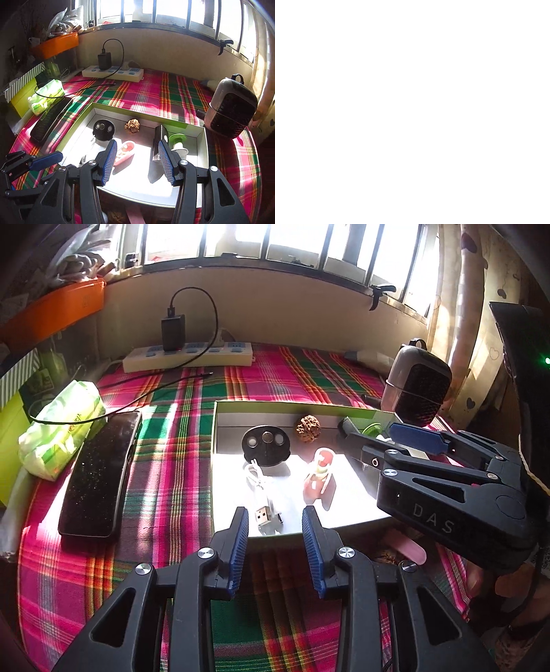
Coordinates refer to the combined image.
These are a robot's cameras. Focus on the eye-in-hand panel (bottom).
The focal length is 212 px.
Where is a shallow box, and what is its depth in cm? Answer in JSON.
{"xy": [220, 465], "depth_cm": 19.7}
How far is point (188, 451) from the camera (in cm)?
20.6
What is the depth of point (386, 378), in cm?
45.6
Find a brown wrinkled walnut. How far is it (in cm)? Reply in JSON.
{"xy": [308, 428], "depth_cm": 22.1}
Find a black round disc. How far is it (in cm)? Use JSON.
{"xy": [265, 445], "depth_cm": 20.3}
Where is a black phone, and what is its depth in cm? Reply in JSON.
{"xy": [99, 472], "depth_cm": 15.6}
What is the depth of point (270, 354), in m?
0.43
